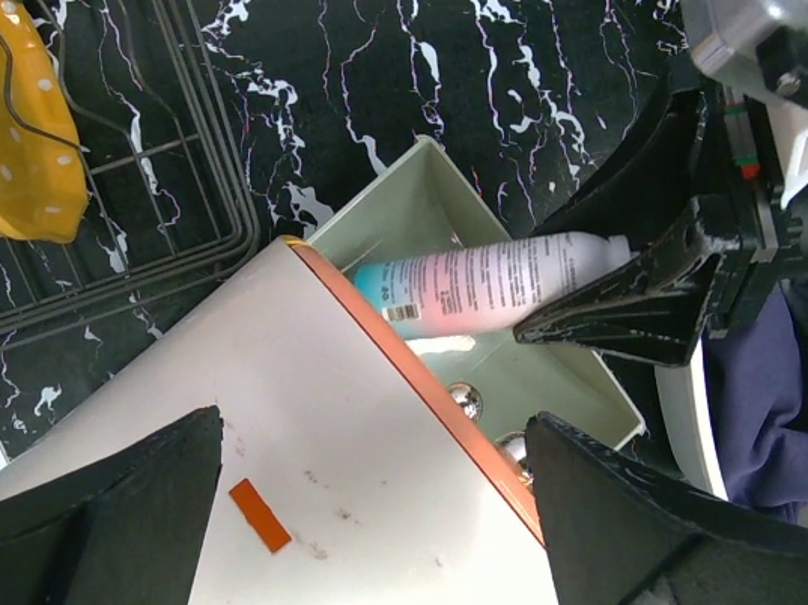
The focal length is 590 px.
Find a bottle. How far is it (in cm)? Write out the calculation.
Pixel: (473, 291)
Endpoints: (489, 246), (502, 328)
Size in pixels = sqrt((502 - 489)**2 + (328 - 246)**2) = 83 px
Physical size ~ 4.1 cm
Distance = focal length * physical size / size in pixels = 590 * 4.1 / 83 = 29.1 cm
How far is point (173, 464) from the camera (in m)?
0.115
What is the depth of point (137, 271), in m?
0.373
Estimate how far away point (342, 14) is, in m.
0.377
